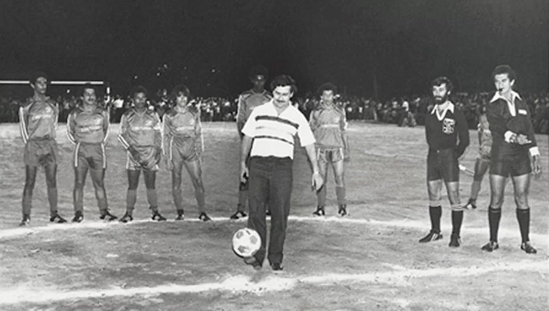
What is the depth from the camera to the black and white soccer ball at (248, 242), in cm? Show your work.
Edge pixels: (245, 227), (245, 258)
True span across the view ≈ 29.1 cm
Span in pixels = 258 - 227 = 31 px
Focal length ≈ 670 px
Distance from the camera = focal length * true span / span in pixels = 670 * 29.1 / 31 = 628.9 cm
